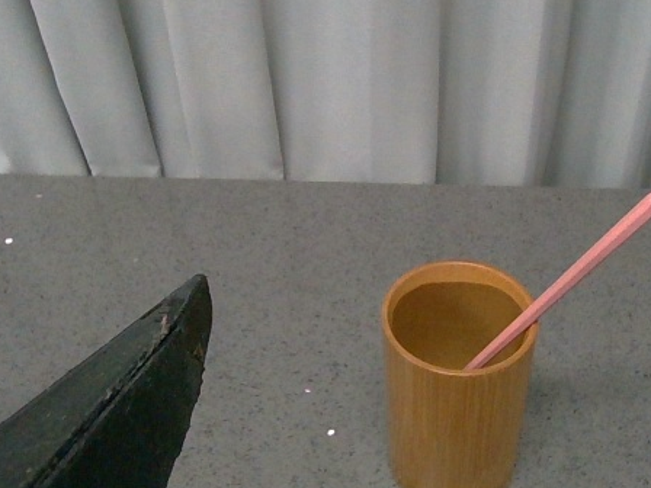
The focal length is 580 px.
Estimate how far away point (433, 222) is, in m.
0.584
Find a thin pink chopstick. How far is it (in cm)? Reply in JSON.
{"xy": [648, 205], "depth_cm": 24.7}
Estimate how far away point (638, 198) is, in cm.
62.5
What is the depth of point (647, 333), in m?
0.457
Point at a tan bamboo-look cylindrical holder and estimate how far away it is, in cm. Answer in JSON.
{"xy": [455, 419], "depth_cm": 29.1}
